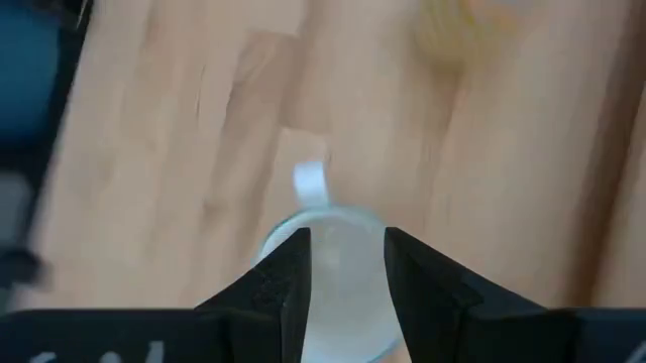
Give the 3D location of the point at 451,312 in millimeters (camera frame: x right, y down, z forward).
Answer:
(26, 25, 63)

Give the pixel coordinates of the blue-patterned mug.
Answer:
(333,267)

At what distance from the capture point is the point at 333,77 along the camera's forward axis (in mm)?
274

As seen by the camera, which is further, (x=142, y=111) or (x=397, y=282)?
(x=142, y=111)

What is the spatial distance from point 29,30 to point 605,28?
493mm

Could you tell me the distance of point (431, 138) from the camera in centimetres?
26.6

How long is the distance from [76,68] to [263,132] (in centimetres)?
18.5

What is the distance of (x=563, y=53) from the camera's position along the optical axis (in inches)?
10.21

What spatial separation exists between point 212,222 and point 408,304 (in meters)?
0.225

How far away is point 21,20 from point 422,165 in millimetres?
379

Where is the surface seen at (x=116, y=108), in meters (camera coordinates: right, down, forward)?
(-0.181, -0.067, 0.289)

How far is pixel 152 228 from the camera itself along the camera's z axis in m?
0.283

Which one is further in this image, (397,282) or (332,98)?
(332,98)

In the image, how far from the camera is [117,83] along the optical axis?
29.0 cm

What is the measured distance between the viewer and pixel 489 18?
26.6cm

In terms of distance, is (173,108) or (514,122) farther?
(173,108)

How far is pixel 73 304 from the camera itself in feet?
0.943

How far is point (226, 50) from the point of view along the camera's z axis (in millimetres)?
282
